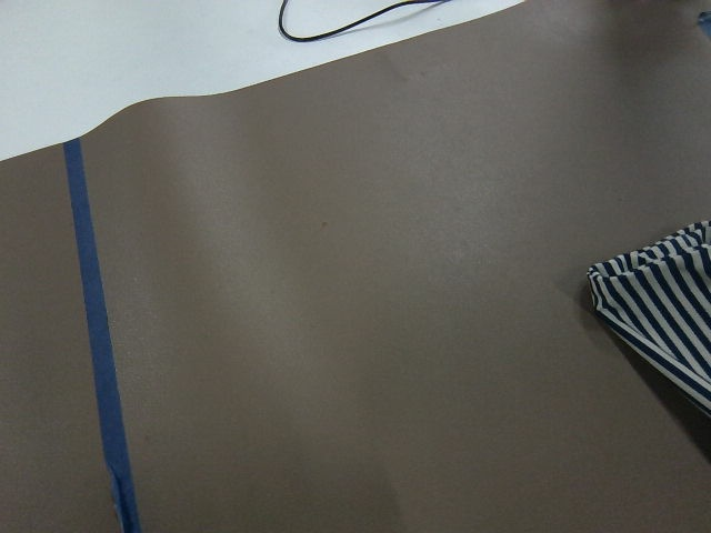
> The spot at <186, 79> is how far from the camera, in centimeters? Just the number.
49.0
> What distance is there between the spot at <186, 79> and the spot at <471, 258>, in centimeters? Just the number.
36.3
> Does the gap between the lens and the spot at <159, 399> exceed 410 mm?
no
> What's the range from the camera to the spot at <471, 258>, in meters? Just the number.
0.260
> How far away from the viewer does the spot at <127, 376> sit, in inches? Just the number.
9.4
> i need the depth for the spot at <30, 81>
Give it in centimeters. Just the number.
49.6
